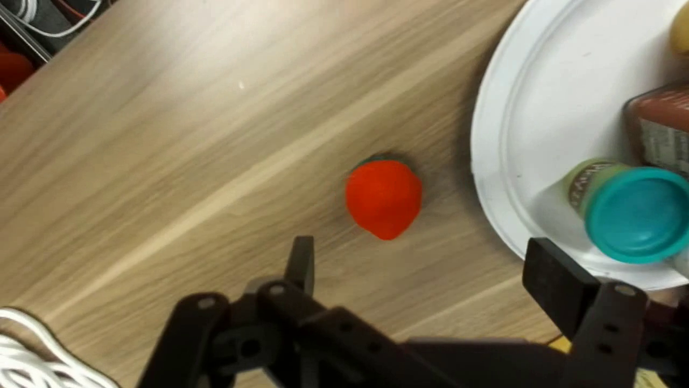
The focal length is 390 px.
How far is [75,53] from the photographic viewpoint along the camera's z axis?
0.234 m

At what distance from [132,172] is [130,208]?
0.090 ft

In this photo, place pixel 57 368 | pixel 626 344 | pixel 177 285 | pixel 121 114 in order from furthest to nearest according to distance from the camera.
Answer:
pixel 57 368, pixel 177 285, pixel 121 114, pixel 626 344

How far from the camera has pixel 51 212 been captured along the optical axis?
276 millimetres

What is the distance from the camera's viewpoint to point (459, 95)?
0.769 ft

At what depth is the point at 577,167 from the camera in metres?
0.243

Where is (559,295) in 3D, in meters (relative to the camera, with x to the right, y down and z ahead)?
(0.072, 0.034, 0.134)

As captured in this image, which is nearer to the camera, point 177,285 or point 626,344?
point 626,344

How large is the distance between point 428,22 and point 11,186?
293 mm

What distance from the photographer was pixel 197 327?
0.097 metres

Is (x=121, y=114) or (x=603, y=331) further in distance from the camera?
(x=121, y=114)

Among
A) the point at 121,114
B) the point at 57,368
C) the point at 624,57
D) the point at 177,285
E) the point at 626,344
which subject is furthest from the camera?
the point at 57,368

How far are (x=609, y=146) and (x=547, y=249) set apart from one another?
14.0 centimetres

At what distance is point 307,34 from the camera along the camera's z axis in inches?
8.85

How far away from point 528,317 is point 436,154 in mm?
149

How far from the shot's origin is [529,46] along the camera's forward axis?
0.207m

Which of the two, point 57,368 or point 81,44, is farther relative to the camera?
point 57,368

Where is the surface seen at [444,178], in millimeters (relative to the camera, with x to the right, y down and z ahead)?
(63, -11, 255)

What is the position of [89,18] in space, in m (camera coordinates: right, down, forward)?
(-0.788, -0.546, 1.214)

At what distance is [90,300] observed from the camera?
0.996ft

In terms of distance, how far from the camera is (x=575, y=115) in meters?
0.234

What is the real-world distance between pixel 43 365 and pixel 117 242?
0.135 m

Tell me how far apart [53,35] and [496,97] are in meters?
1.500
